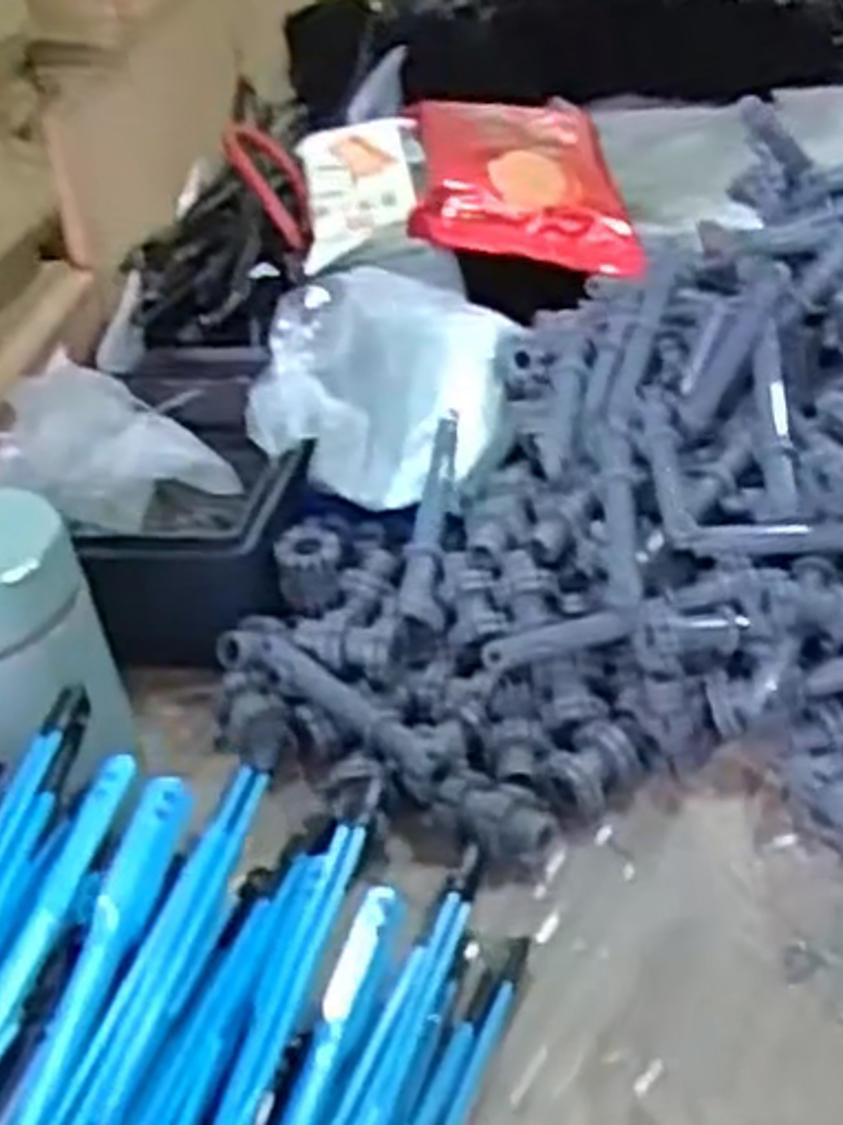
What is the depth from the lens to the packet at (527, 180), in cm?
75.2
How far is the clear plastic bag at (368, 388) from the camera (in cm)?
58.8
